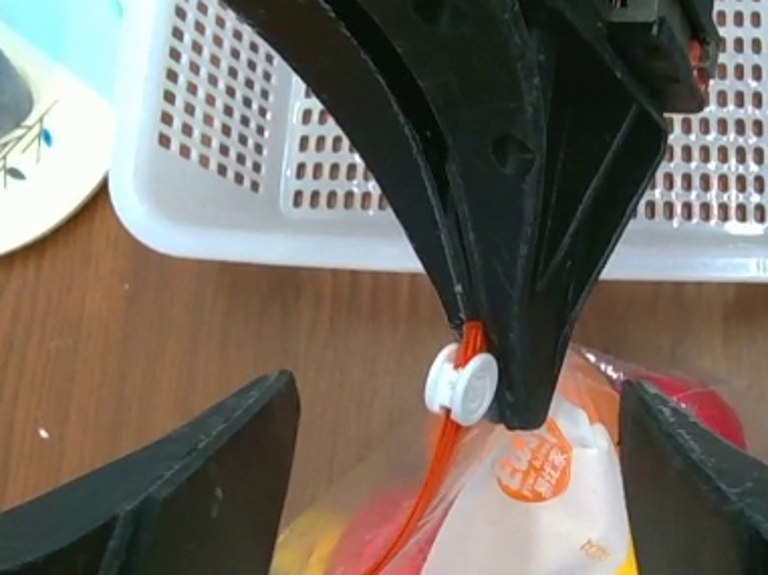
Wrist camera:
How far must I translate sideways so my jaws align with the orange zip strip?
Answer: 0.003 m to the right.
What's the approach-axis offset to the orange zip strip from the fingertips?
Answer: 0.020 m.
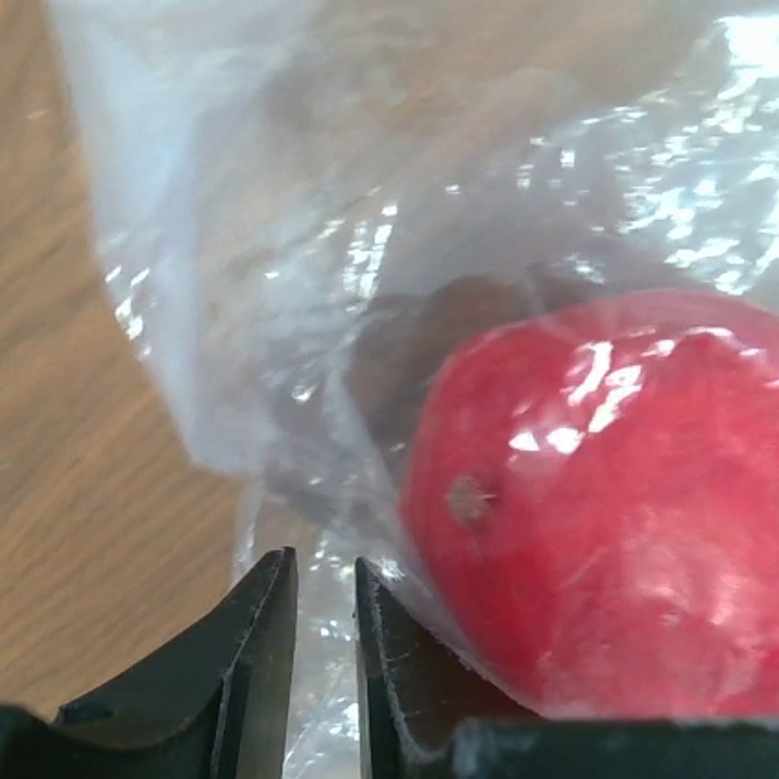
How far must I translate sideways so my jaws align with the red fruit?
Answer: 0.052 m to the right.
